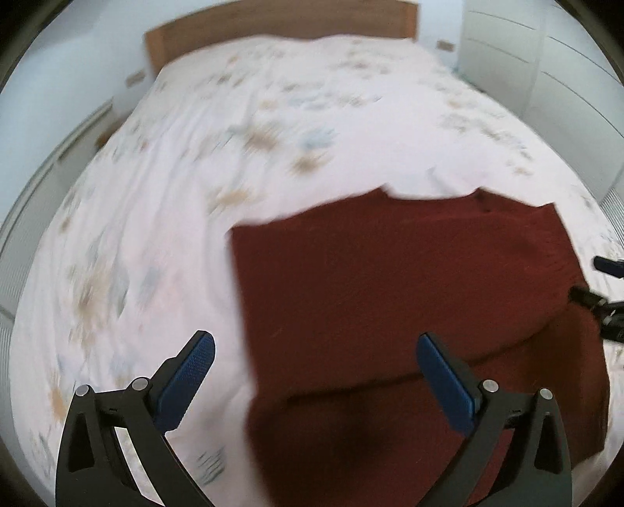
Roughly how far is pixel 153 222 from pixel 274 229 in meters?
0.190

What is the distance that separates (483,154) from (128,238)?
68.1 centimetres

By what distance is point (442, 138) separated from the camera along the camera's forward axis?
0.416 meters

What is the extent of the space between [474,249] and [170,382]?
300 mm

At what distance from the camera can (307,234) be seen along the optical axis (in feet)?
0.831

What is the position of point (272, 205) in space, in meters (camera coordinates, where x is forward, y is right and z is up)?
(0.298, -0.053, 0.071)

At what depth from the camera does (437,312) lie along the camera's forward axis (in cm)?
20.3

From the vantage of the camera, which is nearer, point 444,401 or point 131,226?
point 444,401

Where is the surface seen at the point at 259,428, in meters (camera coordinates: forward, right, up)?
(0.162, -0.046, -0.137)

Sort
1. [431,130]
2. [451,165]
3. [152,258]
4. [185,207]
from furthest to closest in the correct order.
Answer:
[431,130], [451,165], [185,207], [152,258]

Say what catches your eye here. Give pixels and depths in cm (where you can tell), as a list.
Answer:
- white flowered cover (194, 194): 31.6 cm
- dark red knitted sweater (410, 281)

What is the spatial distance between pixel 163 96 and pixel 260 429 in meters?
1.130

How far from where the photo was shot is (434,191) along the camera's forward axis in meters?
0.316

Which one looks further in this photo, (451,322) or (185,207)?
(185,207)

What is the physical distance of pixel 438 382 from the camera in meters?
0.083

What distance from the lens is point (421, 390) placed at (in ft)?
0.546

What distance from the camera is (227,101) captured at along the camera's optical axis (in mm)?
550

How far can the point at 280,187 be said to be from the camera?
316 millimetres
